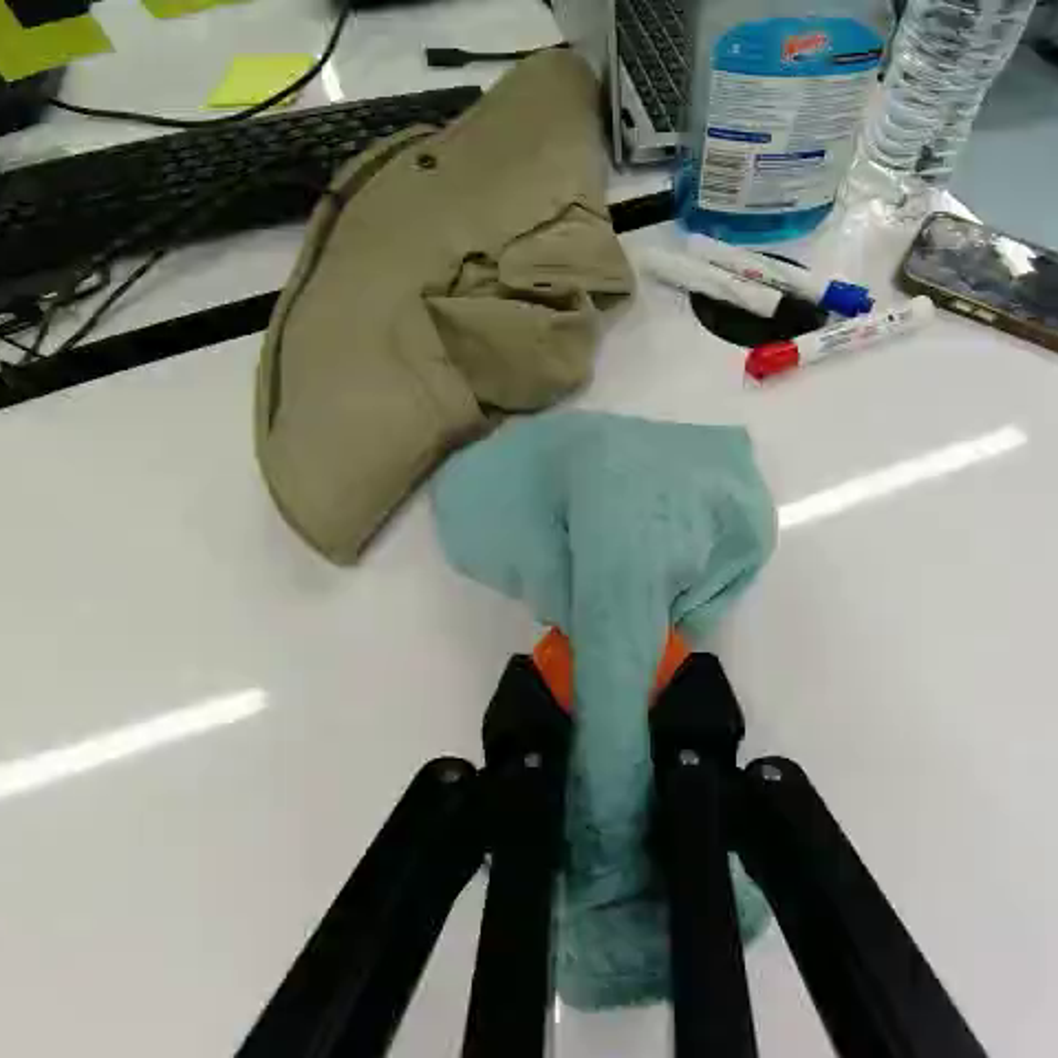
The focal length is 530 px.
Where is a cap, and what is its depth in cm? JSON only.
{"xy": [444, 287], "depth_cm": 29.7}
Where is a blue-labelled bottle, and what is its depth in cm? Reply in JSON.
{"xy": [781, 133], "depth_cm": 30.1}
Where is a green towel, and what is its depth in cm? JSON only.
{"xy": [631, 519], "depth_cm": 13.6}
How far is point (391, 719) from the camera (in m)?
0.230
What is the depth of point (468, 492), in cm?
17.2
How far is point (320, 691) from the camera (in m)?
0.236
